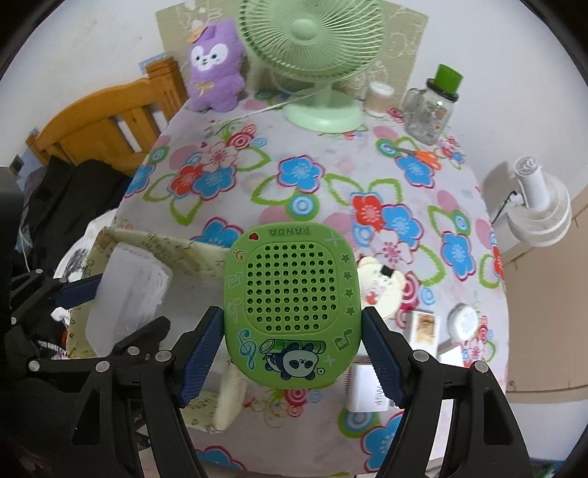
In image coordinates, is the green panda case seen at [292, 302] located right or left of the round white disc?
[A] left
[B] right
A
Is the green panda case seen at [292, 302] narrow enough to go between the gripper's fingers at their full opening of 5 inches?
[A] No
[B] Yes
B
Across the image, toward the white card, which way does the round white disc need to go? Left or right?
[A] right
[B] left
B
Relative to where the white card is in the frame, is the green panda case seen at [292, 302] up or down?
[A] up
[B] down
A
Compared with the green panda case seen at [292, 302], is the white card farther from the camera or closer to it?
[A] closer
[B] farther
B
